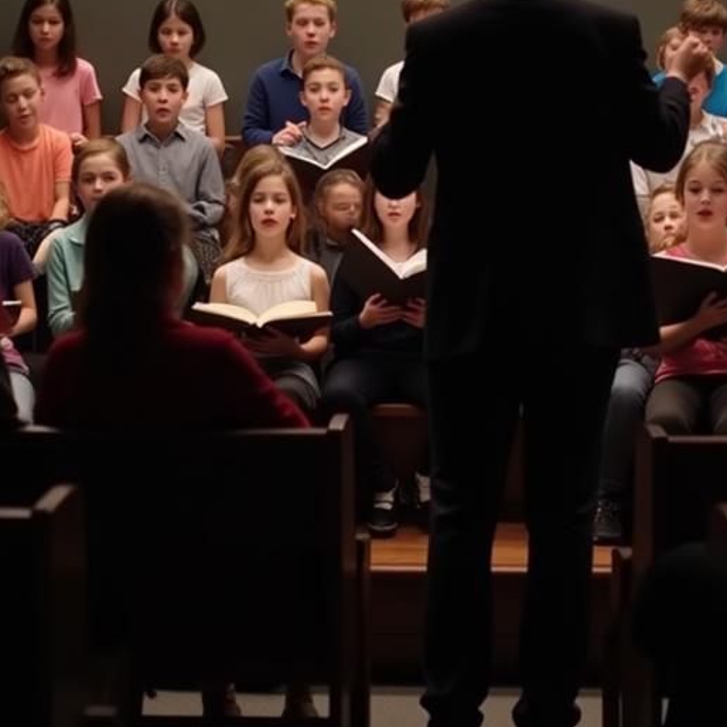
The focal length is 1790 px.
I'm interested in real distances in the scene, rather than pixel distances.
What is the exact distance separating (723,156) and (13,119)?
9.53 feet

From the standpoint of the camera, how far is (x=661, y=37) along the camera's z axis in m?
7.78

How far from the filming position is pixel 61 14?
720cm

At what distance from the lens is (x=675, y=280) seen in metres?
4.18

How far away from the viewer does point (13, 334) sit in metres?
5.05

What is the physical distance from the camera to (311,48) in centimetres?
693

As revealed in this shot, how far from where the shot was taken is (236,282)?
16.6 feet

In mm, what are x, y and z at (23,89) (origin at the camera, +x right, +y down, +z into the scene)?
(-1225, -986, 6434)

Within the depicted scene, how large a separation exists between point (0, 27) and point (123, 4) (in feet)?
1.79

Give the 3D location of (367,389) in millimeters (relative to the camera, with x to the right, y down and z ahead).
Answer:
(9, 68, 4690)

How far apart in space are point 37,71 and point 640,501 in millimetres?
4251

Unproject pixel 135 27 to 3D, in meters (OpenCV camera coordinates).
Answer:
(-1.00, -1.48, 7.84)

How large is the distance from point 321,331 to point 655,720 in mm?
2165

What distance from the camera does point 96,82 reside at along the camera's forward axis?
771 centimetres

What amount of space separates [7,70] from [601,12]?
3765mm

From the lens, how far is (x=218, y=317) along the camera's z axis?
4519mm

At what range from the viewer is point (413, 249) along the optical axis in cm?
517
